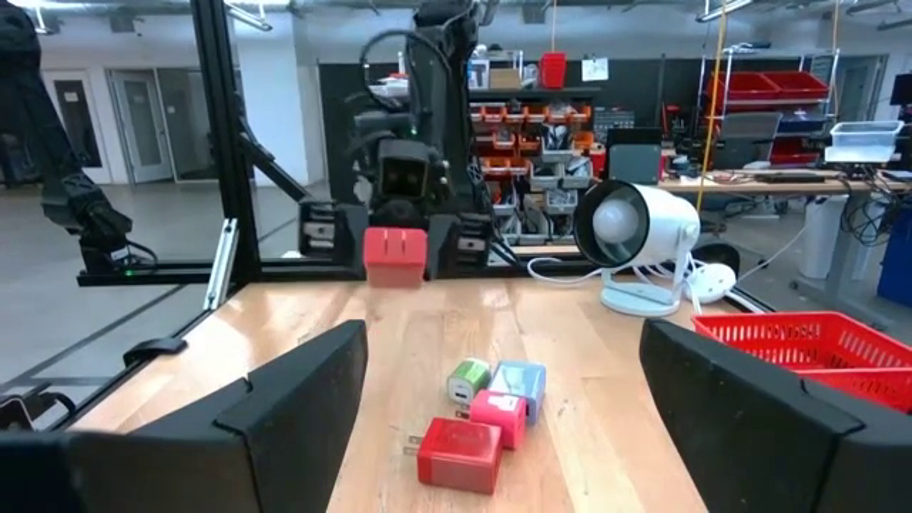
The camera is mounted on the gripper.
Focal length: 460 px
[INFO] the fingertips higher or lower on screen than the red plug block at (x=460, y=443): higher
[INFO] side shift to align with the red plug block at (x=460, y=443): left: 0.4 inches
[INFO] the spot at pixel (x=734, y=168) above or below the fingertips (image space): above
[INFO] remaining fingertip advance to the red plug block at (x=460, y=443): 6.3 inches
